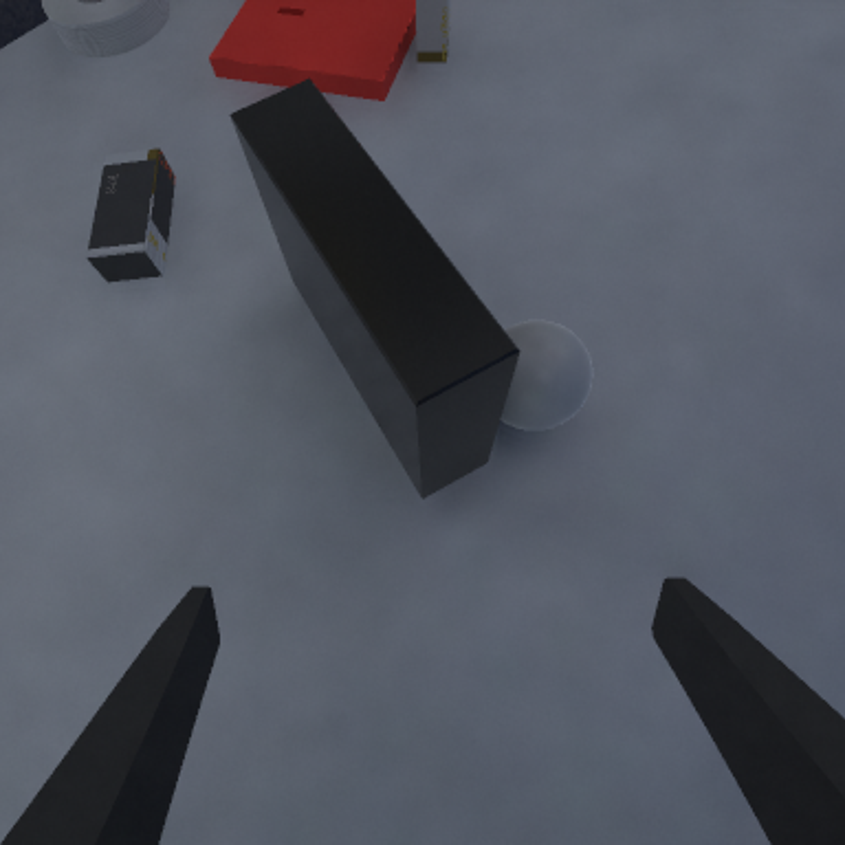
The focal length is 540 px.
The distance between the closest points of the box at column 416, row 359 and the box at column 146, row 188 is 6.3 cm.
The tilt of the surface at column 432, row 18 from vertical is 0°.
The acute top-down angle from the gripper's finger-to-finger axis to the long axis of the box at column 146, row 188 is 87°.
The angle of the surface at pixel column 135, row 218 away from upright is 90°.
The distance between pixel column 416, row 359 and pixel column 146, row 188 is 19.6 cm.
